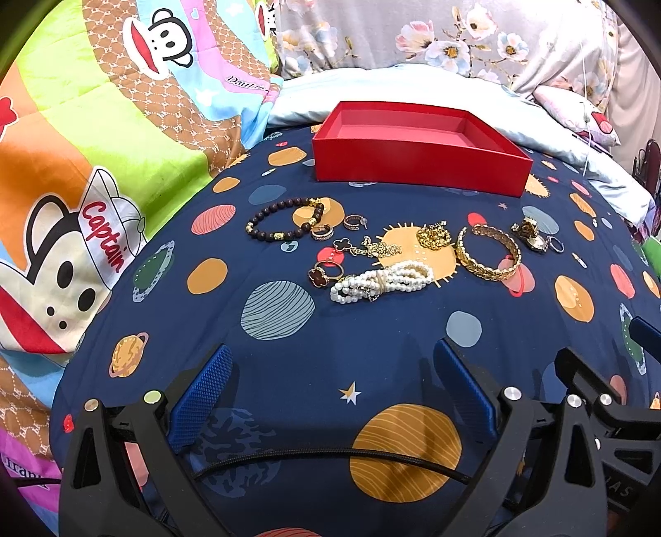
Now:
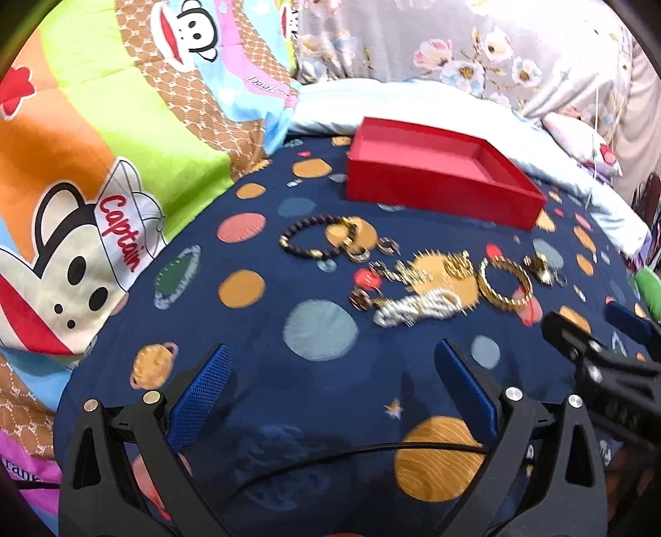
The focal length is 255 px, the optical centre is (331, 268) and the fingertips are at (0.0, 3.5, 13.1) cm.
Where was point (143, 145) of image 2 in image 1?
[119, 153]
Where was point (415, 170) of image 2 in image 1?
[385, 142]
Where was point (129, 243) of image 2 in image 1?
[111, 245]
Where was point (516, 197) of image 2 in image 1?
[499, 161]
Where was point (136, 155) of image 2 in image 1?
[112, 163]
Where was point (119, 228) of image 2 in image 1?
[101, 232]
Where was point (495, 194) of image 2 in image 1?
[476, 160]
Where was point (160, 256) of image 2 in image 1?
[141, 254]
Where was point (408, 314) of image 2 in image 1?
[368, 288]
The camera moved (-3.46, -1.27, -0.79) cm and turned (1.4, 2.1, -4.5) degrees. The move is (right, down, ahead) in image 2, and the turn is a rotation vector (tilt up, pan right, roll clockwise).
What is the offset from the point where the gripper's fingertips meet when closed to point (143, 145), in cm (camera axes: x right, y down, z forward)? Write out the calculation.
Same point in image 1: (119, 153)
Lens distortion: too large to triangulate
Depth ≈ 18.5 cm
Right of the camera ≈ -19.3 cm
Down from the camera ≈ -12.7 cm
From the fingertips = (right, down, depth) - fingertips = (-19.3, -12.7, 18.5) - (0.0, 3.5, 13.1) = (-19.3, -16.2, 5.4) cm
If I closed now, would that point be between the fingertips? no
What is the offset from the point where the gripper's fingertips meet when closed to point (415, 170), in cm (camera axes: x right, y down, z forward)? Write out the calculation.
Same point in image 1: (385, 142)
Lens distortion: too large to triangulate
Depth ≈ 22.9 cm
Right of the camera ≈ 8.4 cm
Down from the camera ≈ -9.7 cm
From the fingertips = (right, down, depth) - fingertips = (8.4, -9.7, 22.9) - (0.0, 3.5, 13.1) = (8.4, -13.2, 9.8) cm
If I closed now, would that point be between the fingertips? no
